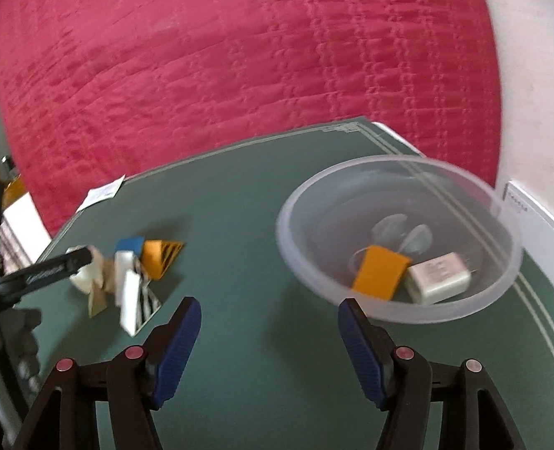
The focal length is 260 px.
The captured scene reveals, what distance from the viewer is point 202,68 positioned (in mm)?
505

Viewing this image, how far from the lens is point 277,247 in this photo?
0.25m

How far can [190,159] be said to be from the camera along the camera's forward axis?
576 millimetres

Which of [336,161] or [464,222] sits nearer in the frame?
[464,222]

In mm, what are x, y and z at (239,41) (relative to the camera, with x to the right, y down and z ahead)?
(-80, -419, 471)

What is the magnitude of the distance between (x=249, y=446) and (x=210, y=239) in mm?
222

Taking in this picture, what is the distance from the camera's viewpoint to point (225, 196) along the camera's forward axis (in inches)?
14.55

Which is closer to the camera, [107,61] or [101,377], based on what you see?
[101,377]

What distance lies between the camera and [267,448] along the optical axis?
0.10 metres

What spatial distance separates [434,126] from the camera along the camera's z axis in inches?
22.08

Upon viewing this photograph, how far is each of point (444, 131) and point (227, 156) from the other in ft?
1.91

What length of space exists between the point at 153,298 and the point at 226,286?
0.231 ft

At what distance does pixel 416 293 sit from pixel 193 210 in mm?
308

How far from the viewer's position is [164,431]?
11.8cm

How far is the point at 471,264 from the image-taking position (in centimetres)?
17.1

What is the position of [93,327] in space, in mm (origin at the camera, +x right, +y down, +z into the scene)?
(-196, 108, 206)

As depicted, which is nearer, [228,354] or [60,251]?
[228,354]
